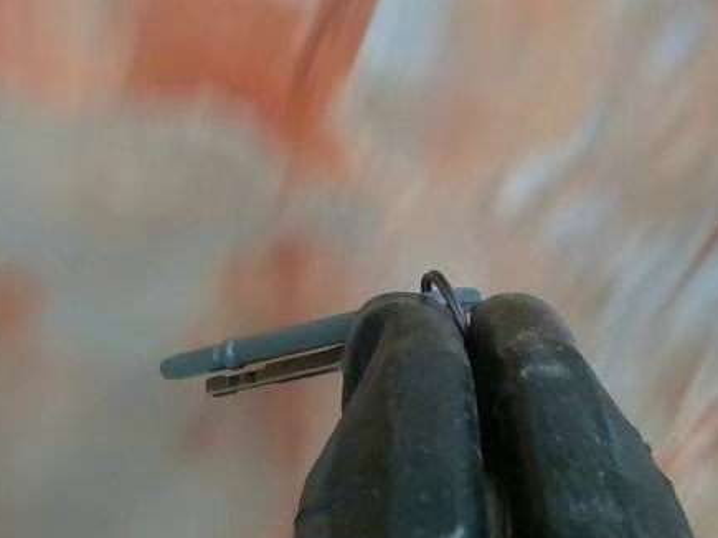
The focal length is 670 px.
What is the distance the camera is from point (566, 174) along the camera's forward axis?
0.160 metres

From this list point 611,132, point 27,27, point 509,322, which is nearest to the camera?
point 509,322

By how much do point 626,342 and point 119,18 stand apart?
0.544 ft

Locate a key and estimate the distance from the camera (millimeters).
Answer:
(289,357), 144 millimeters

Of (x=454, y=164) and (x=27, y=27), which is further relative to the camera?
(x=454, y=164)

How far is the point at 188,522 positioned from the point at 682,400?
17.3cm

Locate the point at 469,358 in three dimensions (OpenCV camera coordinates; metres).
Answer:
(0.014, 0.011, 0.083)

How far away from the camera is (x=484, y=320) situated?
0.085 m

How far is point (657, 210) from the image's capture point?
0.577 ft

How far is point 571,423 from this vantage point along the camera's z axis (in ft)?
0.203

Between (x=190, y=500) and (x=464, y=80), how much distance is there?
0.123 meters

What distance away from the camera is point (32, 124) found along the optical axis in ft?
0.385

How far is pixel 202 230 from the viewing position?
0.137 meters

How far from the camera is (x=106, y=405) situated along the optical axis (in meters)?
0.150

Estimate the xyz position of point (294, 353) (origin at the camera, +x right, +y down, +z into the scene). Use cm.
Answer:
(-1.4, 1.8, 14.3)

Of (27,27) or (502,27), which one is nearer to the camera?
(27,27)

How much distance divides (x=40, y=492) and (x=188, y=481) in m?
0.033

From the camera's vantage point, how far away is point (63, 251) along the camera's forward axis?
0.131 metres
